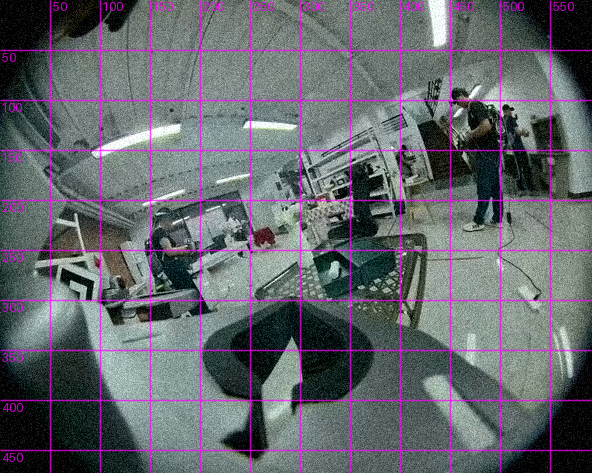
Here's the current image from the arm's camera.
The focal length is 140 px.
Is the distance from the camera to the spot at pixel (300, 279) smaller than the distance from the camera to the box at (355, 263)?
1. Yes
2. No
2
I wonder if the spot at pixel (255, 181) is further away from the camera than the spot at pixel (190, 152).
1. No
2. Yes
2
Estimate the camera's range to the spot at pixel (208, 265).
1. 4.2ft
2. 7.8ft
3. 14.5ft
1
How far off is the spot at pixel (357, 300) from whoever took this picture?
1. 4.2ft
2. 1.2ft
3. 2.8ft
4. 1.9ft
2
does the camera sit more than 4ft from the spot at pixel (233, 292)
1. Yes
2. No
1
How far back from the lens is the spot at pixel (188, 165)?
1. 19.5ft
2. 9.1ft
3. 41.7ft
2
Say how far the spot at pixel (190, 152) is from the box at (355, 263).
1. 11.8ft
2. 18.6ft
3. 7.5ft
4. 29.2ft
1
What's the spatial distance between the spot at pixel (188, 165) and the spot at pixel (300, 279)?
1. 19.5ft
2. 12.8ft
2
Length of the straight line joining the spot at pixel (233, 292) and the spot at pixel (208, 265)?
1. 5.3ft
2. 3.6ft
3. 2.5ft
2
